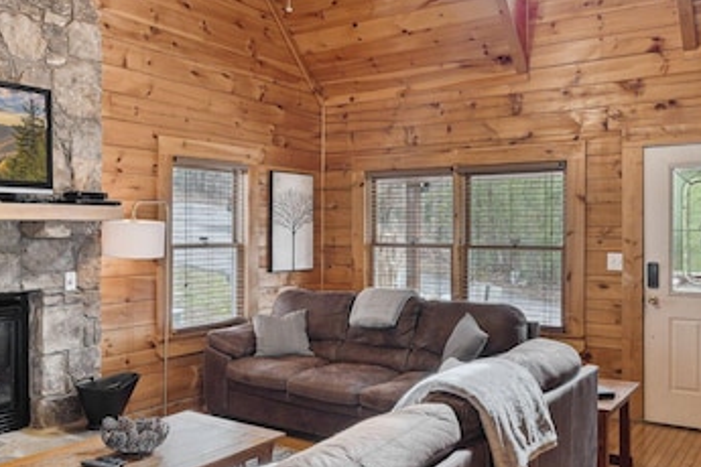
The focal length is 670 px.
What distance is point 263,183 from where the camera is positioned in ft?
19.7

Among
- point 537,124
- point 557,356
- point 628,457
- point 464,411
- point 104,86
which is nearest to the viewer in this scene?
point 464,411

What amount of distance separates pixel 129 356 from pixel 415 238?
275 cm

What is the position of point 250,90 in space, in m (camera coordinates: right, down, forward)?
(-0.88, -1.26, 5.89)

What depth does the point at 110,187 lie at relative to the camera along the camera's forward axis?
15.5 feet

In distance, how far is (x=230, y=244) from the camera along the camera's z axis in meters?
5.73

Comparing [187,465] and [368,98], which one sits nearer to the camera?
[187,465]

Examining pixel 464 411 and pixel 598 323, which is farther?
pixel 598 323

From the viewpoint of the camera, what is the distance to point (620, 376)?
511cm

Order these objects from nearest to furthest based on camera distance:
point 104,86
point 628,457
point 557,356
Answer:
1. point 557,356
2. point 628,457
3. point 104,86

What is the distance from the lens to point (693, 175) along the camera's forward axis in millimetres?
4857

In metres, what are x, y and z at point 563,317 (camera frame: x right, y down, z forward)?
(1.72, 0.68, 5.41)

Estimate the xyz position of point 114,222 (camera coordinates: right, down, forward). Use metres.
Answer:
(-1.53, -0.07, 4.32)

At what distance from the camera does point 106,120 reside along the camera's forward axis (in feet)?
15.3

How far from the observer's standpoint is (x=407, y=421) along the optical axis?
182 centimetres

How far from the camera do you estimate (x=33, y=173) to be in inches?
159

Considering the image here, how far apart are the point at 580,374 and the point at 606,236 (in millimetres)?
2627

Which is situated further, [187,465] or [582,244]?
[582,244]

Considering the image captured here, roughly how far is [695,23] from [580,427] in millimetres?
3362

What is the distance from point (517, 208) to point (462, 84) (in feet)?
3.94

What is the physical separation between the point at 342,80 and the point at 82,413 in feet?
12.4

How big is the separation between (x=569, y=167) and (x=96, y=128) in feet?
11.7

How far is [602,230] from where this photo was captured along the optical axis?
524 cm
